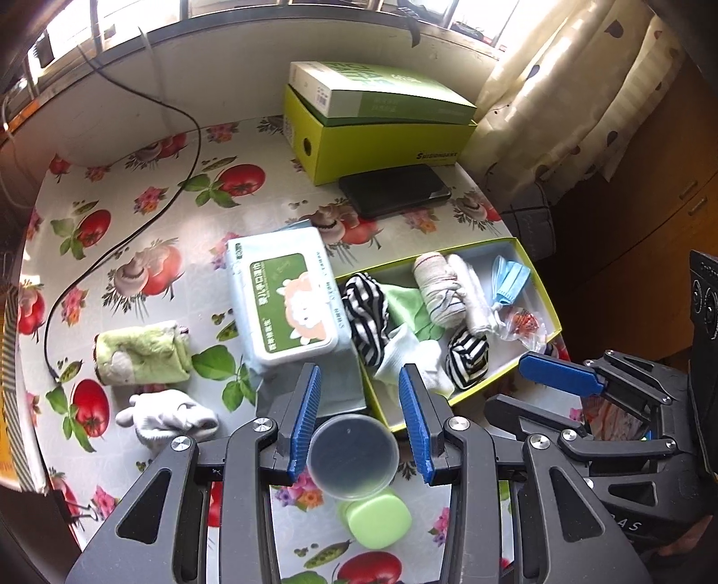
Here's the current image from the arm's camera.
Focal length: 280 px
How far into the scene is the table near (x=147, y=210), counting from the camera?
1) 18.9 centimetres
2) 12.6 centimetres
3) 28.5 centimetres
3)
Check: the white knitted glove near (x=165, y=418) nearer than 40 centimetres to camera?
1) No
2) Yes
2)
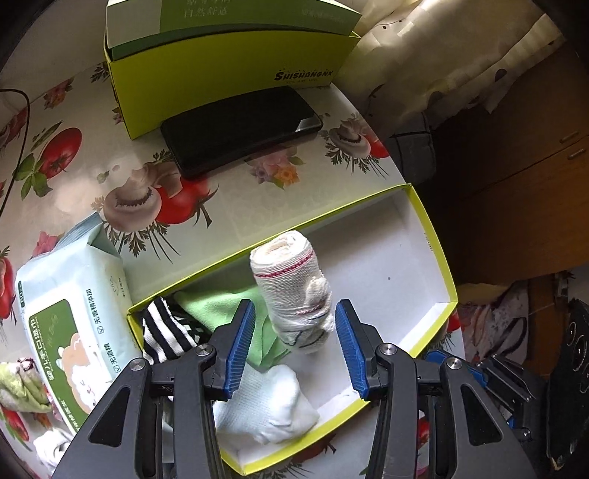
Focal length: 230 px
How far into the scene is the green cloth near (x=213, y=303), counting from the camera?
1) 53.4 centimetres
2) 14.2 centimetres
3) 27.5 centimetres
2)
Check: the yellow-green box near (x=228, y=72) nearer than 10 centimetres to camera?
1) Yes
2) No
2)
